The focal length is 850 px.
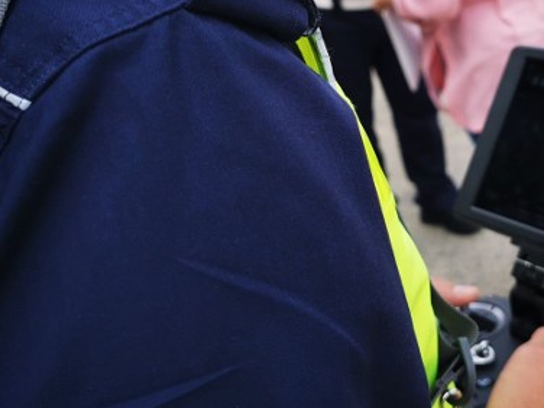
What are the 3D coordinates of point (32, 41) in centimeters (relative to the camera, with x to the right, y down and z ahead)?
(-14, -10, 51)

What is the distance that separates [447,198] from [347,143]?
3.08 meters

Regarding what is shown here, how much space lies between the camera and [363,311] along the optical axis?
1.78 feet

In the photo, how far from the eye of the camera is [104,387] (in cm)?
49

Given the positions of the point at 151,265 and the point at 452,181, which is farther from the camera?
the point at 452,181

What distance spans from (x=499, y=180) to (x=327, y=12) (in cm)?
229

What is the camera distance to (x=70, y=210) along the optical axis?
0.49 metres

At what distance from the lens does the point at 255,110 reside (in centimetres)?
52

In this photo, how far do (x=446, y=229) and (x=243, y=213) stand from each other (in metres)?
3.12

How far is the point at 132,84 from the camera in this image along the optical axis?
1.65 ft

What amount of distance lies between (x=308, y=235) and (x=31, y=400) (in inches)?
6.8

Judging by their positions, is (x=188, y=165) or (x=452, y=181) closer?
(x=188, y=165)

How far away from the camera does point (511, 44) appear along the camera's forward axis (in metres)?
2.55

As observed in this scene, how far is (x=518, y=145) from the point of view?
1.40 meters

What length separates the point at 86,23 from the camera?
0.51 meters

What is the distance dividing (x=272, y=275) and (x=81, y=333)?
4.2 inches

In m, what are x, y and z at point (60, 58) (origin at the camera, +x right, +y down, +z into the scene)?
(-0.12, -0.08, 0.50)

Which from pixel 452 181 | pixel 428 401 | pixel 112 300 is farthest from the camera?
pixel 452 181

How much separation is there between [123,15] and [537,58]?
1.06 meters

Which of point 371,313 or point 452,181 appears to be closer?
point 371,313

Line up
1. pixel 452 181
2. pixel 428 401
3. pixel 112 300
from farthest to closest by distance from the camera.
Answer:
pixel 452 181 → pixel 428 401 → pixel 112 300

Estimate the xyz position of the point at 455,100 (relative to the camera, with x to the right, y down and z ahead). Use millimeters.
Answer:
(605, -341, 2757)

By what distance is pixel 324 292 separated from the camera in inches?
20.6
